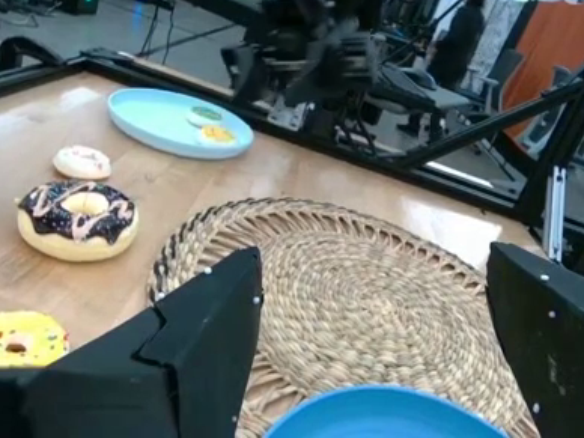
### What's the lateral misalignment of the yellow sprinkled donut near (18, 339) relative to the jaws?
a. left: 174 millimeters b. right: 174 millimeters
a. left: 174 millimeters

